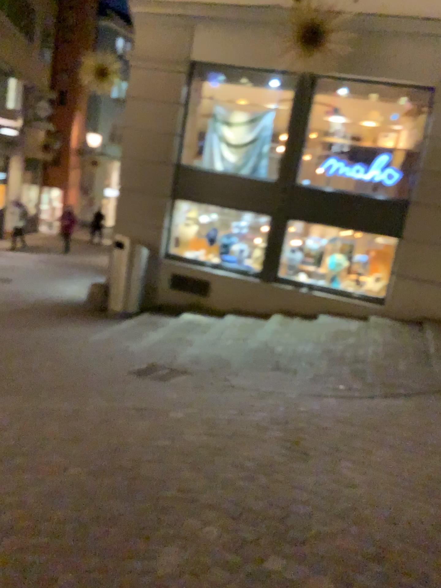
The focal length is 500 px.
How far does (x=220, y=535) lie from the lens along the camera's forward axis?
216cm

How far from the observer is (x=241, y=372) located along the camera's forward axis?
4.66 meters

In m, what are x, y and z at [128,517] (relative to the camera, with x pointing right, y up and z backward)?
(-0.41, -1.03, -2.24)

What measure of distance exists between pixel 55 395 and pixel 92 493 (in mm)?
1448

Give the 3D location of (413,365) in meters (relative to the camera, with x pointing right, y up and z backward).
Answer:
(1.94, -0.78, -4.99)

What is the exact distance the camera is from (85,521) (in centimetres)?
218

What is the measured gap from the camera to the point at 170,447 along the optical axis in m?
2.96

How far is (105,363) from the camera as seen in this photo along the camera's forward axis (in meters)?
4.64

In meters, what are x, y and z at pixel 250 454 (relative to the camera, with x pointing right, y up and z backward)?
(0.18, -0.99, -2.95)

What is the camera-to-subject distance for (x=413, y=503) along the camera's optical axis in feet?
8.31

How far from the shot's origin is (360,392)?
13.8ft

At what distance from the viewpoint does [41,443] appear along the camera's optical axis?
9.47ft

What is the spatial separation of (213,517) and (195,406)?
4.72 ft

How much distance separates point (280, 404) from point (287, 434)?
0.58 meters

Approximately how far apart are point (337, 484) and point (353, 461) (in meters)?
0.33

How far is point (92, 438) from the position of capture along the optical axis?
300 cm
